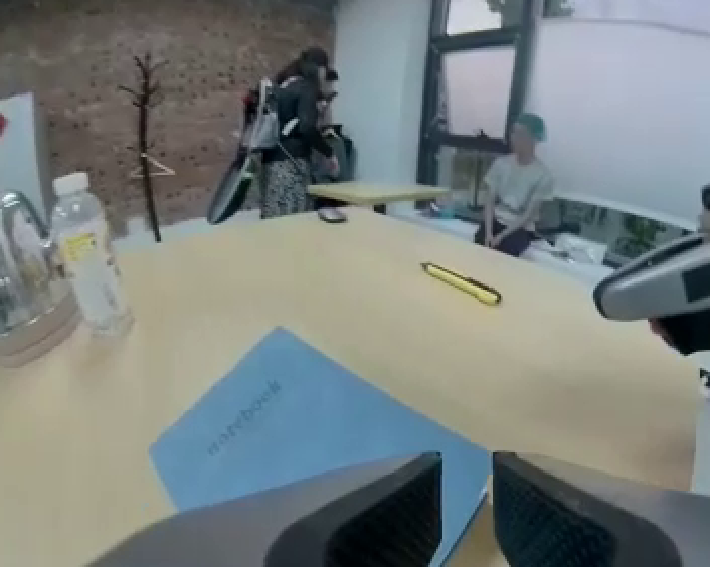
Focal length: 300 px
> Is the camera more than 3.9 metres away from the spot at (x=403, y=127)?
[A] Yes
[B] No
[B]
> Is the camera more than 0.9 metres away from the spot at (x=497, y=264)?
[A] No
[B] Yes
[A]
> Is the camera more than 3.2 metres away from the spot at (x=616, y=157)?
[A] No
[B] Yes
[A]
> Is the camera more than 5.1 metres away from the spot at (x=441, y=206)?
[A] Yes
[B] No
[B]
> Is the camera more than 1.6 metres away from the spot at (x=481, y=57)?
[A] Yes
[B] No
[A]
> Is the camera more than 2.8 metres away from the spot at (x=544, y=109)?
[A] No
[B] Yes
[A]
